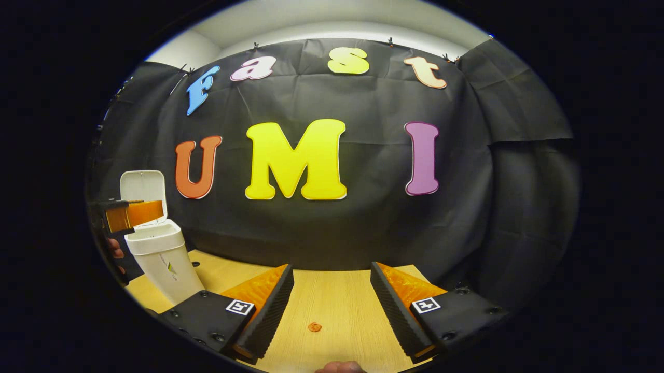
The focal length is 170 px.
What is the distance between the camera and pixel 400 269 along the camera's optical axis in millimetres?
621

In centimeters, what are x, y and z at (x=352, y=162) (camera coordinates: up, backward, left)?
(10.8, -53.9, -6.8)

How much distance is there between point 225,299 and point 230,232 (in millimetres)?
637

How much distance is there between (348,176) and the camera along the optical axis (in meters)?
0.54

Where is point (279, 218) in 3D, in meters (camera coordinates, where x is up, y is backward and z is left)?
(-0.110, -0.562, 0.187)

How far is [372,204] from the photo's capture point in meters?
0.55

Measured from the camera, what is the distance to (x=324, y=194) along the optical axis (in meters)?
0.55

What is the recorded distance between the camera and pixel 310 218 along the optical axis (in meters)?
0.56

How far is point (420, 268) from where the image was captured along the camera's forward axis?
628 mm

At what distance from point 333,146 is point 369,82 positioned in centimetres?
38.8

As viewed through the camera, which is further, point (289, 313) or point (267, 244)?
point (267, 244)

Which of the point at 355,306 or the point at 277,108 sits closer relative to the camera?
the point at 355,306

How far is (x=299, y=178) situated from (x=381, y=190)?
281 mm

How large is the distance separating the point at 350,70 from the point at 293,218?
2.480ft

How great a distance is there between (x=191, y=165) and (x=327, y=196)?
636 millimetres

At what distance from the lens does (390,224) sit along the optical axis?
0.58 m

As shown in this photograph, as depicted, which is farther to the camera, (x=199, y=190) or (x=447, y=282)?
(x=447, y=282)

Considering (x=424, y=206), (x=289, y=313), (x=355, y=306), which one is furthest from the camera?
(x=424, y=206)

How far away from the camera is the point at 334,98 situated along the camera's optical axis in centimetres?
54.1

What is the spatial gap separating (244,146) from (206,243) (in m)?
0.56

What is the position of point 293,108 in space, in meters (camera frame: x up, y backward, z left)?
(0.357, -0.538, 0.143)

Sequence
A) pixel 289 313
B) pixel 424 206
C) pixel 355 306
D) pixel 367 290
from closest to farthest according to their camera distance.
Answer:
pixel 289 313, pixel 355 306, pixel 367 290, pixel 424 206

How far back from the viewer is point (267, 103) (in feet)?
1.77
